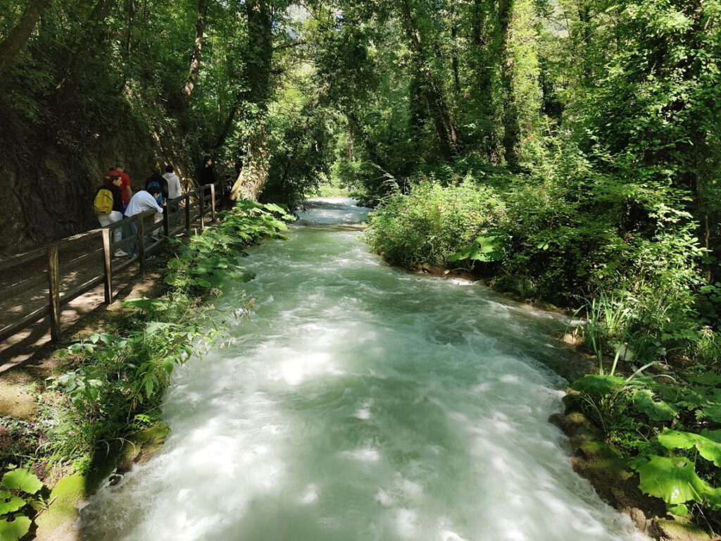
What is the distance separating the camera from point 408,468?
12.9ft

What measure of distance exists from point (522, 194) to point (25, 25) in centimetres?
951

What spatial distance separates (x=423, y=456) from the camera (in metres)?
4.10

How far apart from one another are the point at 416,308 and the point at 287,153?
13.4 meters

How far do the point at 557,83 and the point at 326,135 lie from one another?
11.9 meters

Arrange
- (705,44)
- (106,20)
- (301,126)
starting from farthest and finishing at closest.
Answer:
1. (301,126)
2. (106,20)
3. (705,44)

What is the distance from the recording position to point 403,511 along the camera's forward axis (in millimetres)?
3479

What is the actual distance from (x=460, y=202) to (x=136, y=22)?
404 inches

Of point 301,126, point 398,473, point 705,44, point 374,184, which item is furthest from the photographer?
point 374,184

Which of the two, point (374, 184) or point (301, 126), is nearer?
point (301, 126)

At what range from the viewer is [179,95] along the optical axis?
15.9 m

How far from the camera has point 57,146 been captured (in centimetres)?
1023

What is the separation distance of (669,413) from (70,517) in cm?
541

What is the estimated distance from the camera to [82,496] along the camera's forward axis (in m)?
3.37

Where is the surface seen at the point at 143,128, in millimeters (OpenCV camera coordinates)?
(-7135, -4676, 13117)

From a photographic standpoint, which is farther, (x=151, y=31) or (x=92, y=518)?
(x=151, y=31)

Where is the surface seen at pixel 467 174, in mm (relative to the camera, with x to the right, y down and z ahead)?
(3974, -3580, 14828)

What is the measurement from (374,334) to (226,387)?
261cm

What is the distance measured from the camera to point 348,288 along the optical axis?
932 cm

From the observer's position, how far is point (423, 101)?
19.9m

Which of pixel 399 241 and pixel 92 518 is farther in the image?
pixel 399 241

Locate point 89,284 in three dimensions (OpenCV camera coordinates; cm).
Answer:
(-398, 20, 586)

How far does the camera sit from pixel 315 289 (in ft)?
30.0
